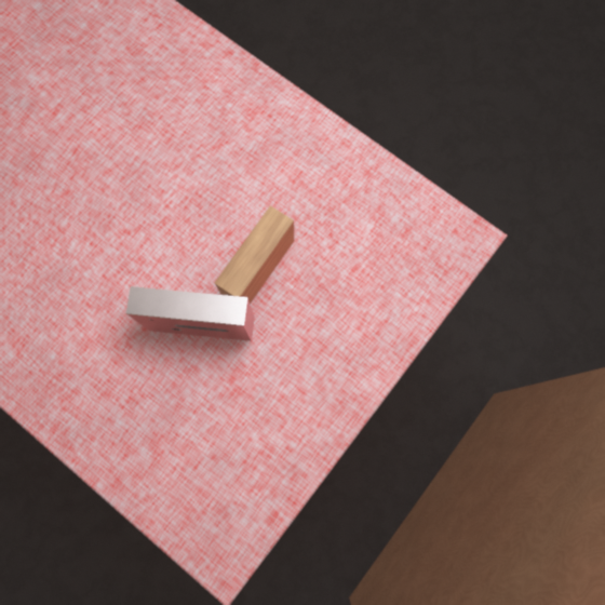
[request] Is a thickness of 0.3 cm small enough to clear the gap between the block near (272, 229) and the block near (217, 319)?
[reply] yes
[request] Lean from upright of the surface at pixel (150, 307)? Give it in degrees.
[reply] about 90 degrees
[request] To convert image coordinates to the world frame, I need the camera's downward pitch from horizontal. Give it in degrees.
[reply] about 77 degrees
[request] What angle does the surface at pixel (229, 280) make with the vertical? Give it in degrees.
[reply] about 90 degrees
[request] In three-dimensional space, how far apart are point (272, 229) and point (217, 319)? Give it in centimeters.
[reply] about 13.6 cm
